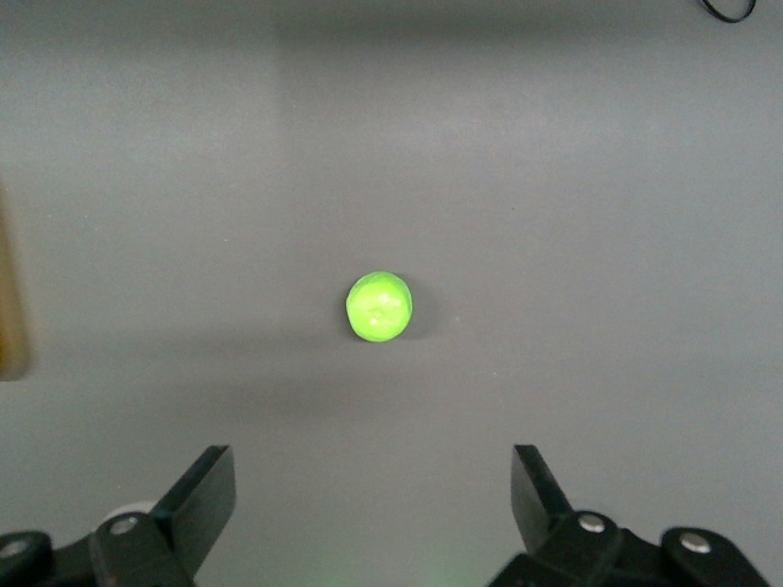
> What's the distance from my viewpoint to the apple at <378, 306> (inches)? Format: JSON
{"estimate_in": 20.2}
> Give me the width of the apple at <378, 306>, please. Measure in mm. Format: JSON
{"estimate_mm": 75}
